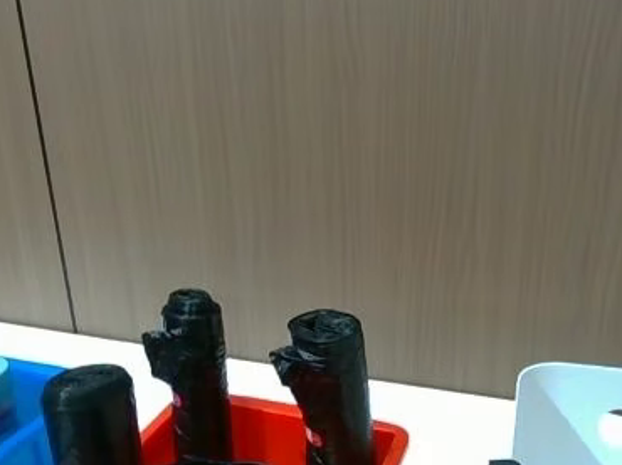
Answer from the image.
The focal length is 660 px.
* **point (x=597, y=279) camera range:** 54.8 cm.
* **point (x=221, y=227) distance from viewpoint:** 65.7 cm.
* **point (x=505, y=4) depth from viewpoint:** 51.4 cm.
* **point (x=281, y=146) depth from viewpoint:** 61.2 cm.
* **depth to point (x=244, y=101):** 61.2 cm.
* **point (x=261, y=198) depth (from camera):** 63.3 cm.
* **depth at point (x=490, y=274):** 57.9 cm.
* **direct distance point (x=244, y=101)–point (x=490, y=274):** 27.0 cm.
